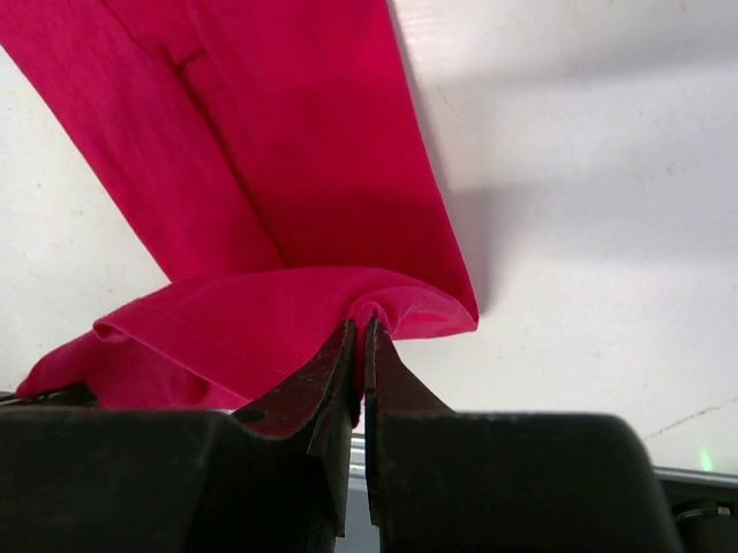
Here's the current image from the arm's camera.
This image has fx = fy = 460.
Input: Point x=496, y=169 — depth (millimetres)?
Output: I'd say 240 millimetres.
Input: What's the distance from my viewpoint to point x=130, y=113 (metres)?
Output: It's 0.265 metres away.
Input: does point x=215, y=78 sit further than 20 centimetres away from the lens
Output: yes
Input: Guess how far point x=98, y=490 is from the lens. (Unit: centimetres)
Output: Point x=98, y=490 sits about 3.0 centimetres away.
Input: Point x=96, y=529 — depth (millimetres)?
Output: It's roughly 29 millimetres from the lens.
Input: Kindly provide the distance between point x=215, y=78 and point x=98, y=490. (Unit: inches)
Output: It's about 9.8 inches.
